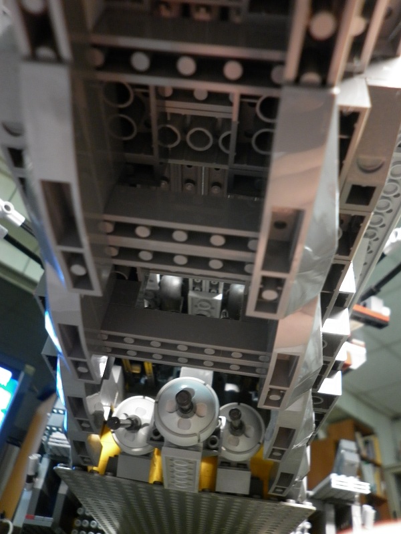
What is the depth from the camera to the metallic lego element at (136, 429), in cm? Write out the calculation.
Edges: (135, 395), (135, 456)
Physical size across the view ≈ 2.9 cm
Apparent size = 456 − 395 = 61 px
Focal length ≈ 430 px
Depth = focal length × physical size ÷ apparent size = 430 × 2.9 ÷ 61 = 20.4 cm
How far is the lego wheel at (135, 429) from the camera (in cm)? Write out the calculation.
Edges: (133, 396), (133, 455)
Physical size across the view ≈ 2.8 cm
Apparent size = 455 − 396 = 59 px
Depth = focal length × physical size ÷ apparent size = 430 × 2.8 ÷ 59 = 20.4 cm
